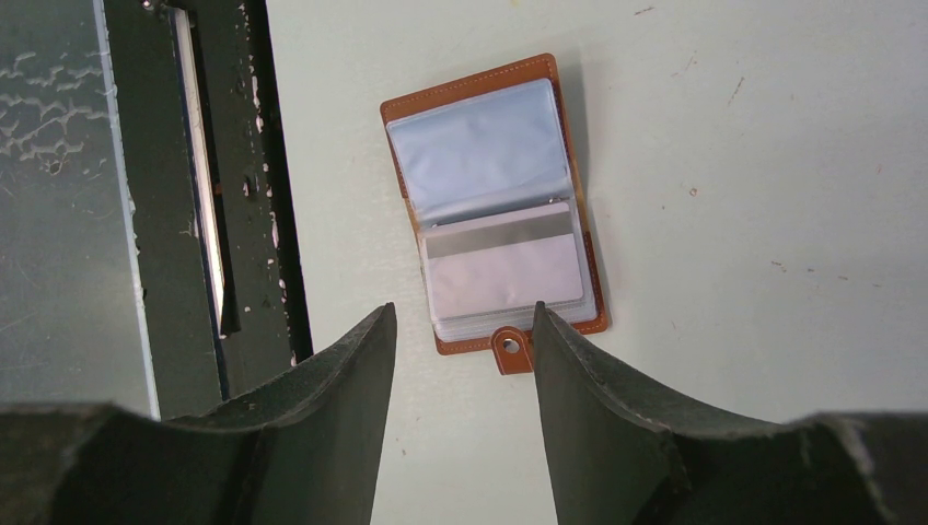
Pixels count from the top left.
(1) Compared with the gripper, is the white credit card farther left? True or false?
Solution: False
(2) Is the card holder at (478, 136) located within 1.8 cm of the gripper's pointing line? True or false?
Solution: False
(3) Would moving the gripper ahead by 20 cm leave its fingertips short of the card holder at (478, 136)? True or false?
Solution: False
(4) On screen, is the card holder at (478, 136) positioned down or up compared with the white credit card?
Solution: Up
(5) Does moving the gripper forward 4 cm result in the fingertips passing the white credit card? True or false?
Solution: False
